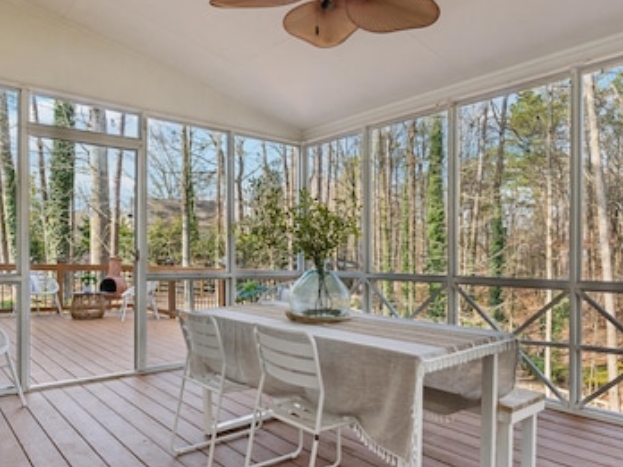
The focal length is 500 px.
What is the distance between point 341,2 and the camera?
2.52 m

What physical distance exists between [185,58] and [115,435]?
3.24 meters

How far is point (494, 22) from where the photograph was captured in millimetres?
3329

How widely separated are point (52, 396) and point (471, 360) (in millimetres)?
3446

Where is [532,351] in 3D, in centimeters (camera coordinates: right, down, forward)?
(197, 105, 416)

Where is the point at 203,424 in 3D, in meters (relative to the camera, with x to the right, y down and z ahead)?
(-0.66, 1.21, 3.22)

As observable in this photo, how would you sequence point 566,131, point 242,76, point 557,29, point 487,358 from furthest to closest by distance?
point 242,76 > point 566,131 > point 557,29 > point 487,358

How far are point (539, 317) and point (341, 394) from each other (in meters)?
2.48

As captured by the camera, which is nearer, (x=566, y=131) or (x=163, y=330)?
(x=566, y=131)

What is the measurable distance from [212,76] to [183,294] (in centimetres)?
212

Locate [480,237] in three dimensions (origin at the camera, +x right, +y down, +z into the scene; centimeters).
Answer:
(161, 4, 456)

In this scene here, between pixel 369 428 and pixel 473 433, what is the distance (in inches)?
54.2

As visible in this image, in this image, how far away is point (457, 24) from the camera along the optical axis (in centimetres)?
344

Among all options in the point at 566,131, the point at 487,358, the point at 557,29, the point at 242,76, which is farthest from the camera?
the point at 242,76

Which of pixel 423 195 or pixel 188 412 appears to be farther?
pixel 423 195

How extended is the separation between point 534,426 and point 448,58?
283 centimetres

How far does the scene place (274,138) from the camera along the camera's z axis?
19.1 ft

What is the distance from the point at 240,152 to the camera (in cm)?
559

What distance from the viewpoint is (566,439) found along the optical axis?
2.84 meters

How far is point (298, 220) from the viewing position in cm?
255

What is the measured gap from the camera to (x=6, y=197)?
4.42 m

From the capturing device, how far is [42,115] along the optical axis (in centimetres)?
455

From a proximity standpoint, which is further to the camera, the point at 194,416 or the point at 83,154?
the point at 83,154
